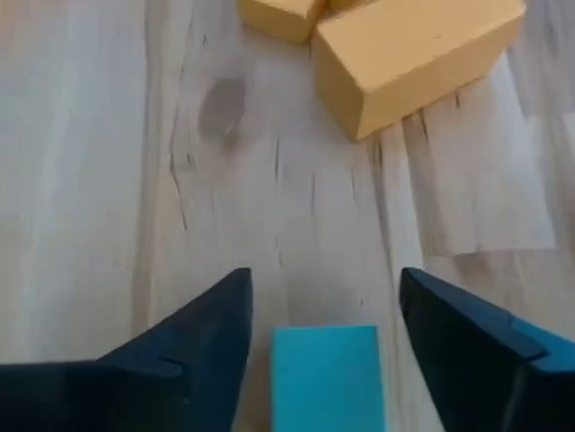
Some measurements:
Which is closer to where the photo was taken from, the surface at [171, 304] or the small blue block at pixel [322, 378]? The small blue block at pixel [322, 378] is closer.
The surface at [526, 232] vs the surface at [79, 40]: is the first one nearer the camera? yes
The surface at [236, 119] — depth? That's 0.146 m.
Please determine how far apart the small blue block at pixel [322, 378] and the surface at [526, 232] are. I get 0.084 m.
Is the surface at [24, 292] less than 0.27 m away from where the picture was taken? yes
Please determine how far apart the surface at [24, 292] and the surface at [510, 330] are. Best guess: 0.141 m.
Which is closer to where the photo was taken from, the surface at [510, 330] or the surface at [59, 69]? The nearer one is the surface at [510, 330].
